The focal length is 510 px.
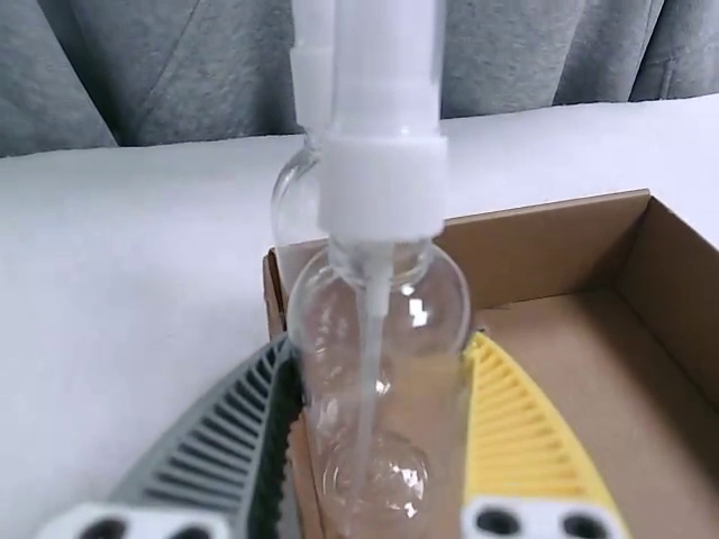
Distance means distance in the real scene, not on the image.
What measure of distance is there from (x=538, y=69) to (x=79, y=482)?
13.79 inches

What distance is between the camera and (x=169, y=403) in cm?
20.1

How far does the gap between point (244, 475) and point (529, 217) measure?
0.500ft

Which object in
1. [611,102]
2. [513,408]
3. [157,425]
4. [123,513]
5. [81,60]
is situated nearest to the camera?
[123,513]

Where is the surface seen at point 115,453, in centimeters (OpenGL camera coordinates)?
(-8.9, -6.6, -18.5)

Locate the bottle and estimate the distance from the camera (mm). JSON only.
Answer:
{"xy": [376, 271], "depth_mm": 96}

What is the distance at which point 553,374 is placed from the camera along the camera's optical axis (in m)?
0.205

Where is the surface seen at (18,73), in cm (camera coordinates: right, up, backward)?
(-20.6, 11.9, -30.4)

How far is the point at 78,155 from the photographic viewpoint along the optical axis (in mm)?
348

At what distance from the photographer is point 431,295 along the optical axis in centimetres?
10.3

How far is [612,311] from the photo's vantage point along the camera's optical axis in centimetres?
23.0

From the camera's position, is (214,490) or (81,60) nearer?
(214,490)

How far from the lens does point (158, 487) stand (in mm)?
79

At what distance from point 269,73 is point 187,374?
21.0 centimetres

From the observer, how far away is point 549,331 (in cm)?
22.2

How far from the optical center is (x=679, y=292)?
0.200 metres

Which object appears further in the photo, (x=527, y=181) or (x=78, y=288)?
(x=527, y=181)

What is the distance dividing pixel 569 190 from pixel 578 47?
0.414 feet
